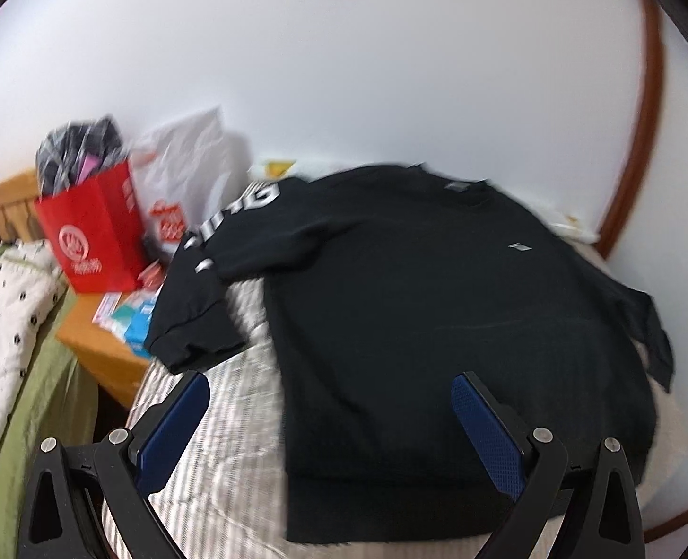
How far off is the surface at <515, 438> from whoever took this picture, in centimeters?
6.3
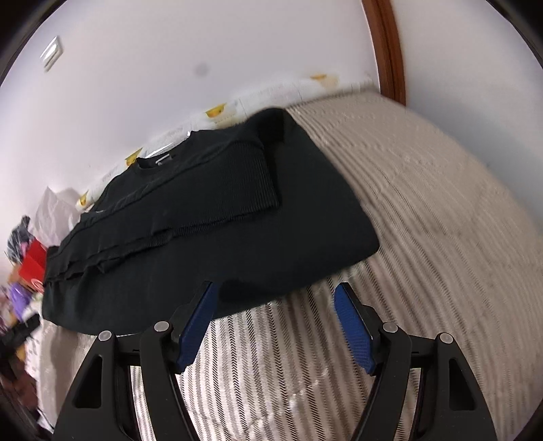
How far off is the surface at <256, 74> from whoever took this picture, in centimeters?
41.3
